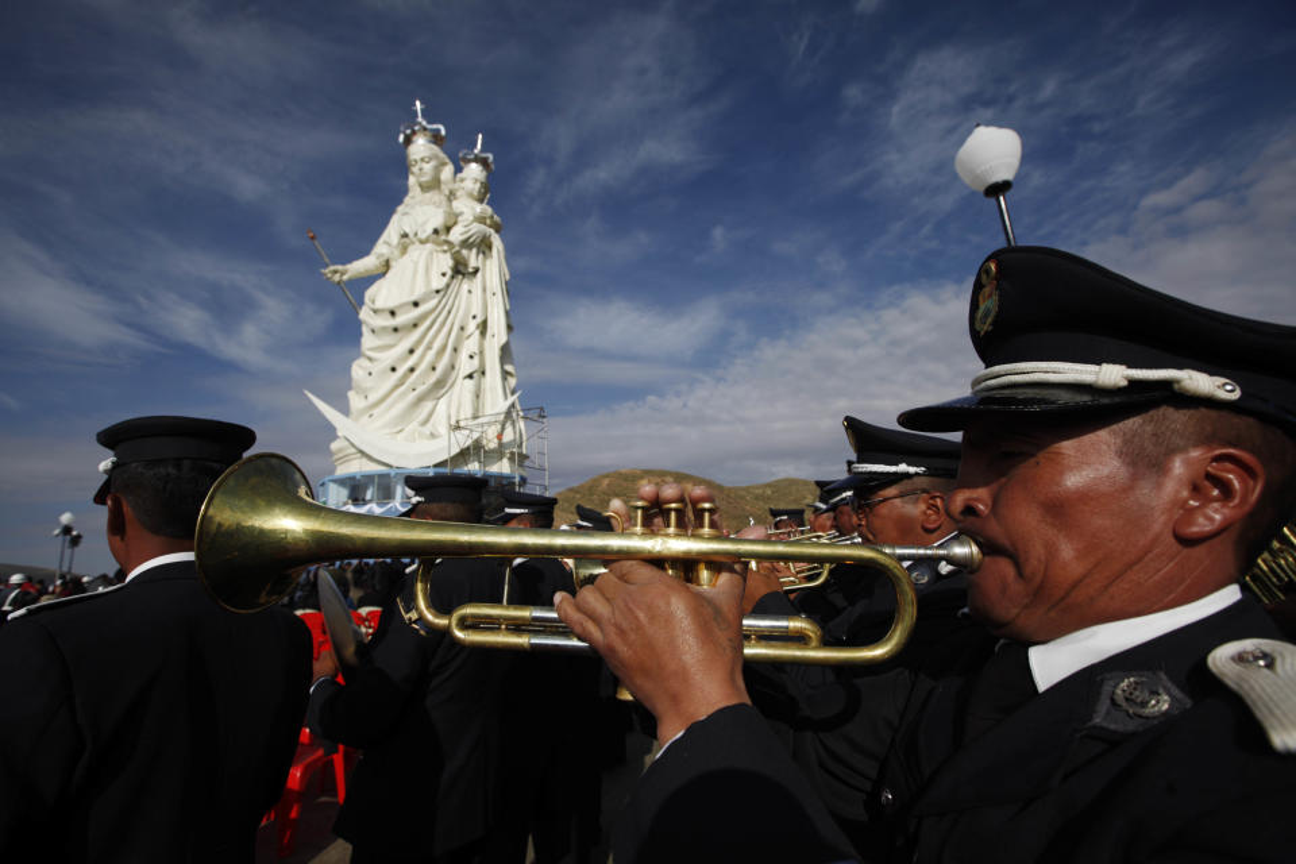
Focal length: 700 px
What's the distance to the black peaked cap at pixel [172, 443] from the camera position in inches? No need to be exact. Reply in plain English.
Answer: I'd say 45 inches.
